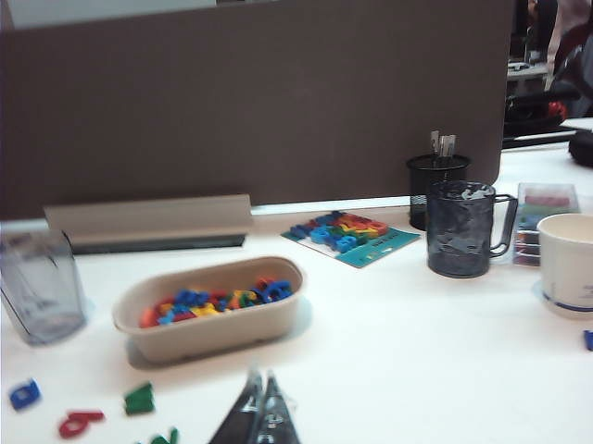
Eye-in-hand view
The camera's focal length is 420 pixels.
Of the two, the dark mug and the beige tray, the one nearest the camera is the beige tray.
